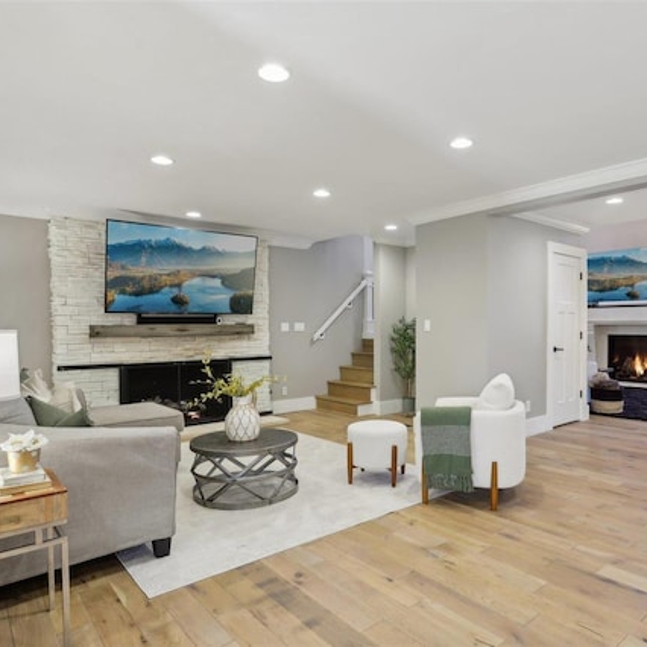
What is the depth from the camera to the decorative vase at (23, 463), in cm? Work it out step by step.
Edge pixels: (7, 460), (39, 460)
Real size across the view ≈ 12.8 cm
Apparent size = 39 - 7 = 32 px
Focal length ≈ 500 px
Distance = focal length * real size / apparent size = 500 * 12.8 / 32 = 200.0 cm
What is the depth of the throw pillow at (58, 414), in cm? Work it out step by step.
Edge pixels: (25, 398), (91, 426)
Real size across the view ≈ 38.1 cm
Apparent size = sqrt((91 - 25)^2 + (426 - 398)^2) = 72 px
Distance = focal length * real size / apparent size = 500 * 38.1 / 72 = 264.6 cm
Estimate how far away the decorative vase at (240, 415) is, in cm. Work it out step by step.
Edge pixels: (243, 395), (243, 442)
Real size across the view ≈ 31.6 cm
Apparent size = 442 - 395 = 47 px
Distance = focal length * real size / apparent size = 500 * 31.6 / 47 = 336.2 cm
